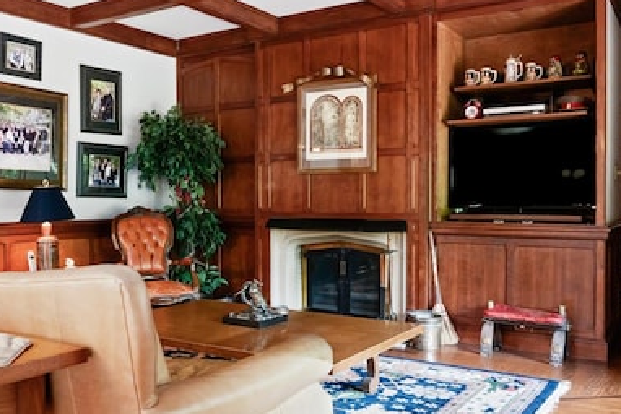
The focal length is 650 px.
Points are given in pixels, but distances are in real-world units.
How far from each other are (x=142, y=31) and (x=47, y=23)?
105cm

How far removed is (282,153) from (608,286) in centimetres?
287

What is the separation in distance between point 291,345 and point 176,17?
14.1 ft

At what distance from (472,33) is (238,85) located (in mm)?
2166

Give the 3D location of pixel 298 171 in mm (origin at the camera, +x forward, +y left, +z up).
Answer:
(5875, 119, 318)

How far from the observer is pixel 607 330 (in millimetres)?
4846

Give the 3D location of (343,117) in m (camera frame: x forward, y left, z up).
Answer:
(5.68, -0.27, 0.76)

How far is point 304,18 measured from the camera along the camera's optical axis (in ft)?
19.1

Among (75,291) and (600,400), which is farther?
(600,400)

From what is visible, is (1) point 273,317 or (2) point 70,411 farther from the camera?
(1) point 273,317

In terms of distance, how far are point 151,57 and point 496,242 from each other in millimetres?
3714

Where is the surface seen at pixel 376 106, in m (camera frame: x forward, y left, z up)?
(5.54, -0.54, 0.84)

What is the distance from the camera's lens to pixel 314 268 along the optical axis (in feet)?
19.7

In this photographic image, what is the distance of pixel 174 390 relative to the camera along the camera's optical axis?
1.63 metres

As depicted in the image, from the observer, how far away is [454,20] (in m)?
5.37

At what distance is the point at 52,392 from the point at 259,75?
4.78 metres

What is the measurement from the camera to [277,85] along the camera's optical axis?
6036 millimetres

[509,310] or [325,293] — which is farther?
[325,293]

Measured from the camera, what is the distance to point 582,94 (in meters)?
5.51

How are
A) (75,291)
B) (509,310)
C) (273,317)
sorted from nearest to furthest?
(75,291) → (273,317) → (509,310)

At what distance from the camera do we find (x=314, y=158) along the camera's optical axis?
580 centimetres

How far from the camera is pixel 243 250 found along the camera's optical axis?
6.31 metres

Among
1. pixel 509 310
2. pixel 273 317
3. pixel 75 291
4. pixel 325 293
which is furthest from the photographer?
pixel 325 293
